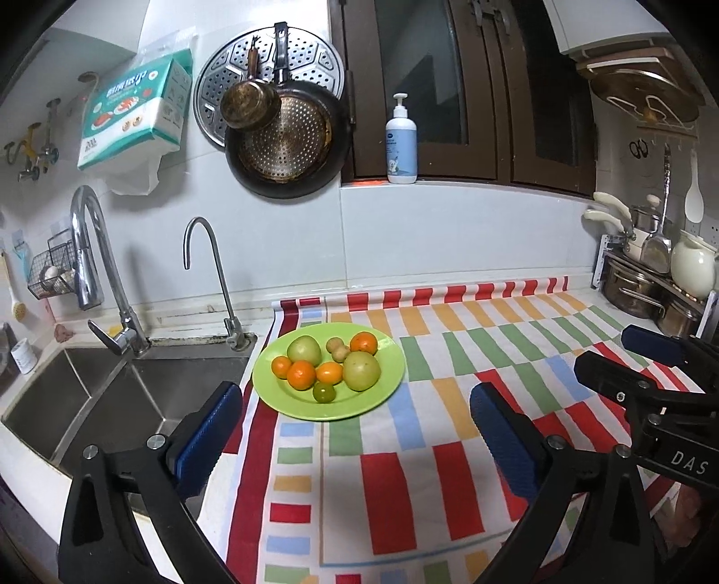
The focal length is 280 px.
From the viewpoint of this photo, pixel (320, 184) is 46 centimeters away.
A straight line from pixel (295, 439) to pixel (179, 309) would be 46 centimeters long.
From where the picture was taken, pixel (341, 302) is about 56 centimeters away.
